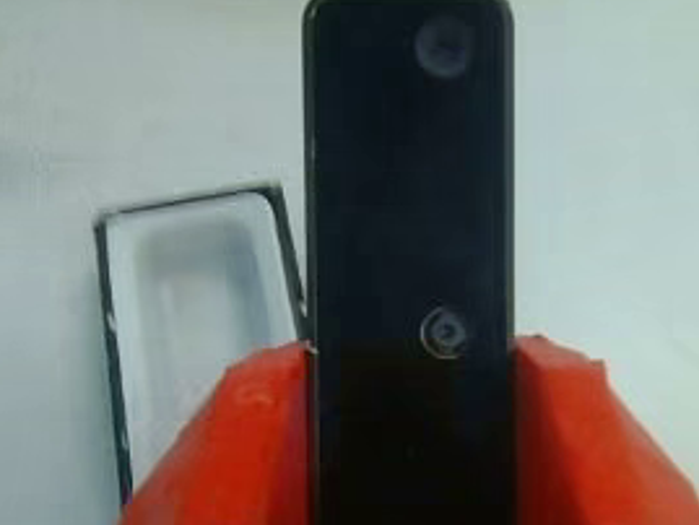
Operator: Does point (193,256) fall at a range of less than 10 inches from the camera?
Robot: Yes.
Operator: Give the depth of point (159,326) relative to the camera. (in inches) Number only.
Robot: 8.0
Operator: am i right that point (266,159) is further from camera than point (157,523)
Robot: Yes.
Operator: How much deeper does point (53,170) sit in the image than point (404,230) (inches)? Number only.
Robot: 5.0
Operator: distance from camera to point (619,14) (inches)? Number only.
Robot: 10.0
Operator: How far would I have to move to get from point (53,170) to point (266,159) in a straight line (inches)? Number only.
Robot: 2.4
